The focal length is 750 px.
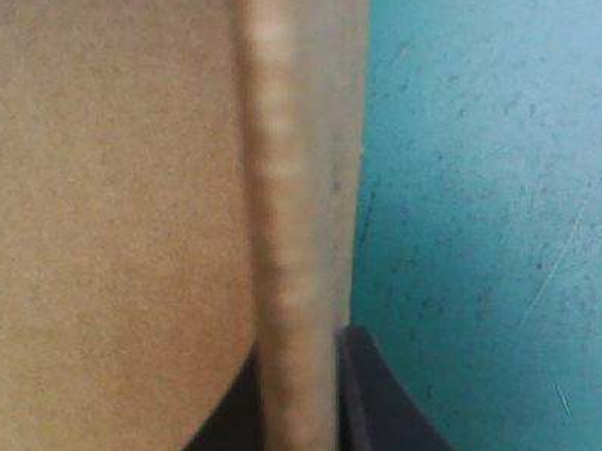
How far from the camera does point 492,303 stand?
1.100ft

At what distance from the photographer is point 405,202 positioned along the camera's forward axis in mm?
354

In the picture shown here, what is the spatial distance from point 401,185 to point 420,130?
2.8cm

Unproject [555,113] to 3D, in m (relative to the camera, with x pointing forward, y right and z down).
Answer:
(0.338, 0.114, -0.050)

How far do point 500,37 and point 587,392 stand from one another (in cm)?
16.2

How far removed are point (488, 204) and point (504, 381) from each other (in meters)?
0.078

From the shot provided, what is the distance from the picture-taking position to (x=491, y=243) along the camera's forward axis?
339mm

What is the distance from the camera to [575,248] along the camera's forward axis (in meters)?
0.327

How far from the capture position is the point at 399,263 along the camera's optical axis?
1.153 ft

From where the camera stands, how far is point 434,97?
1.171ft

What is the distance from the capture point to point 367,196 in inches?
14.20

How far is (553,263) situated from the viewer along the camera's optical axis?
32.9 cm

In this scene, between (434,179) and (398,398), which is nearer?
(398,398)

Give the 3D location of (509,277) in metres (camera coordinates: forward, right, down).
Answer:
(0.334, 0.092, 0.023)

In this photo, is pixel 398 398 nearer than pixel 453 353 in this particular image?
Yes

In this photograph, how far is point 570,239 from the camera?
32.9 cm

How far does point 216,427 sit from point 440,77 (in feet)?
0.962

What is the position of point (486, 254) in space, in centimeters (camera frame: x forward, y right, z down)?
(33.9, 8.3, 1.3)

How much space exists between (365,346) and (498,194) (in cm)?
24.3

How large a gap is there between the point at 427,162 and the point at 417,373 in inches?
3.80
